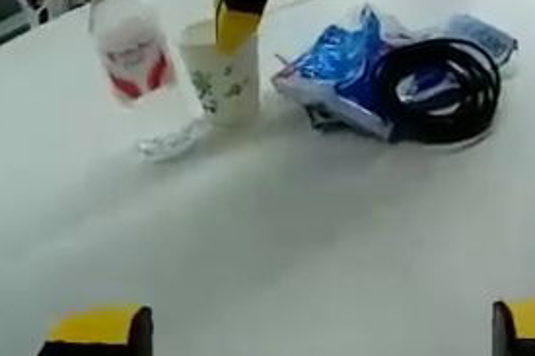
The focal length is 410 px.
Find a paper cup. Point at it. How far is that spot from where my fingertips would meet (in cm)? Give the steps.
Where the fingertips would meet: pixel (314, 287), depth ~ 12.4 cm
Paper cup: pixel (224, 78), depth ~ 32.6 cm
Forward = object depth - fingertip depth = 32.6 - 12.4 = 20.2 cm
Right of the fingertips ~ -7.7 cm
Down from the fingertips ~ -9.1 cm
Distance = sqrt(forward**2 + right**2 + down**2) = sqrt(20.2**2 + (-7.7)**2 + (-9.1)**2) = 23.5 cm
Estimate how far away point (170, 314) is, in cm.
21.1
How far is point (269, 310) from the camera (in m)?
0.209
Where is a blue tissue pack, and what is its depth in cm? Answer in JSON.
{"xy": [329, 78], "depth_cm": 33.1}
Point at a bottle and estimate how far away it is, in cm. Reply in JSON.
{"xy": [125, 30], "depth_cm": 26.7}
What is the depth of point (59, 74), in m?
0.551
